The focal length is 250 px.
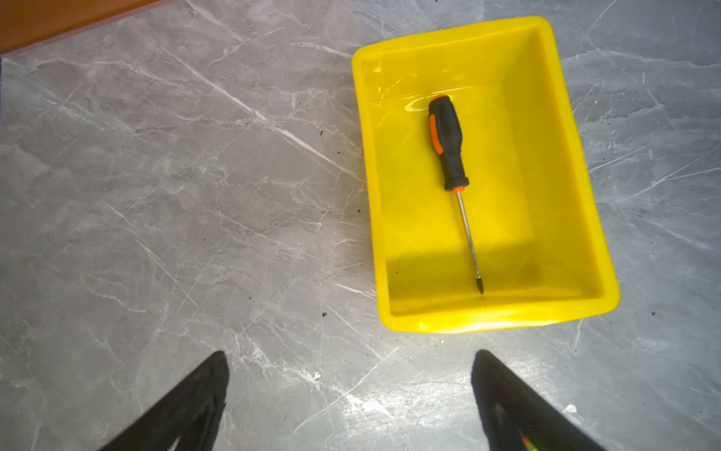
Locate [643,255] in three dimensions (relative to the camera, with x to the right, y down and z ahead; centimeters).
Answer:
(29.3, 3.2, 25.6)

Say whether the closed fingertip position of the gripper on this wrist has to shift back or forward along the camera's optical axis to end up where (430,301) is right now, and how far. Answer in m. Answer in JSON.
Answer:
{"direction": "forward", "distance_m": 0.166}

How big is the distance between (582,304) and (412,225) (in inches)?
5.90

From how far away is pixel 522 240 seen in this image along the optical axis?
0.869ft

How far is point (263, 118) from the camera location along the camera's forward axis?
324 millimetres

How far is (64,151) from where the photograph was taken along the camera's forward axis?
34.9 centimetres

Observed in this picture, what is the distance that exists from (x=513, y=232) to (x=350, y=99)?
0.777ft

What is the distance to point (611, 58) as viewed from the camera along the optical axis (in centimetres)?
29.1

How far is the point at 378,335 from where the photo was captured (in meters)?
0.270

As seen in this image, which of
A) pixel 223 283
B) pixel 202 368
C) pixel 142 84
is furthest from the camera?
pixel 142 84

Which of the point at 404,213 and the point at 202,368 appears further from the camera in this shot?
the point at 404,213

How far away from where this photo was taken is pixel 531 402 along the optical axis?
7.1cm

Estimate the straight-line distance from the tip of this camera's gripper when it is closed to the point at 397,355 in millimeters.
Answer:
193

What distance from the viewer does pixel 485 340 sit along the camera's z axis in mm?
259

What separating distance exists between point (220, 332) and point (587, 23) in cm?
54.8

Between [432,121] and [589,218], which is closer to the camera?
[589,218]

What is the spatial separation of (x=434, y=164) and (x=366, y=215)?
0.095m

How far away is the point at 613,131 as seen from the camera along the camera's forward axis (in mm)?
278

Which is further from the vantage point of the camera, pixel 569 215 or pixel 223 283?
pixel 223 283

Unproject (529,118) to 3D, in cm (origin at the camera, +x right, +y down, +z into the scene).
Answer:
(17.3, -9.6, 25.1)

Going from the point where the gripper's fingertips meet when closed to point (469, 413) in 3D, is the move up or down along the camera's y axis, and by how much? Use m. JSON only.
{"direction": "down", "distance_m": 0.128}

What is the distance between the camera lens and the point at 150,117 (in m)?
0.343

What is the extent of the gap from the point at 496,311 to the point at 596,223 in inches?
4.02

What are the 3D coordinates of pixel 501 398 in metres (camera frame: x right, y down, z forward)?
(0.047, 0.053, 0.081)

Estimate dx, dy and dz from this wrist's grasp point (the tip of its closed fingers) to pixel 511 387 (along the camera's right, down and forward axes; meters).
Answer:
(0.048, -0.003, -0.018)

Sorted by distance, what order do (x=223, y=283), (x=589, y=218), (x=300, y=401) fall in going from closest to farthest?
(x=589, y=218) → (x=300, y=401) → (x=223, y=283)

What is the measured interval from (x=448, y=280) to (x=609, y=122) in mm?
246
